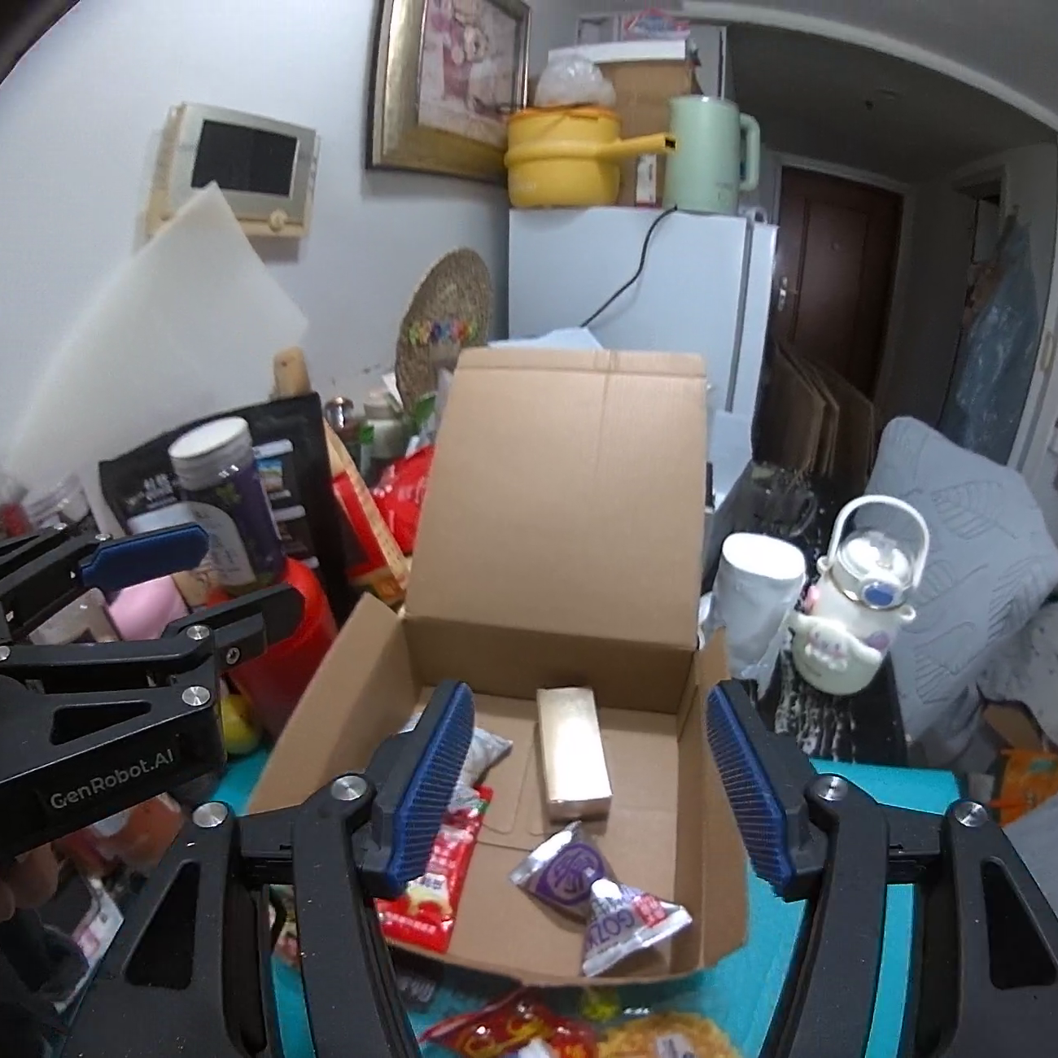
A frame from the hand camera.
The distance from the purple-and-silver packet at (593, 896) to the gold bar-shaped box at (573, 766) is 10.4 centimeters.
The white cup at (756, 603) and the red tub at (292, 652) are 37.2 centimeters apart.
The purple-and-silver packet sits 24.1 centimeters from the camera.
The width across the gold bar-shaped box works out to 4.4 centimeters.
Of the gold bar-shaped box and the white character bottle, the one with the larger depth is the white character bottle.
